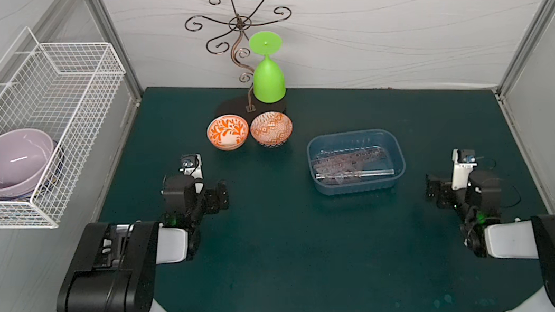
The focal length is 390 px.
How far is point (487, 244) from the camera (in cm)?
70.0
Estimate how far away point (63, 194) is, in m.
0.62
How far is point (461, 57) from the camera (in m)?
1.19
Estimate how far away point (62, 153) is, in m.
0.62
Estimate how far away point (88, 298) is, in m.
0.45
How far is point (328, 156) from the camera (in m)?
1.06
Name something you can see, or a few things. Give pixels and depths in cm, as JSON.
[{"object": "clear stencil ruler narrow", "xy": [327, 160], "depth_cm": 105.0}, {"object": "brown metal cup stand", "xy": [217, 47], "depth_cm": 87.3}, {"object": "green plastic goblet", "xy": [269, 87], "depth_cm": 95.5}, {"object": "white wire basket", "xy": [50, 103], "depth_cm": 77.1}]
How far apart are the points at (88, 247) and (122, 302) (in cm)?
9.2
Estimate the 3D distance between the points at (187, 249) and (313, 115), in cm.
60.9
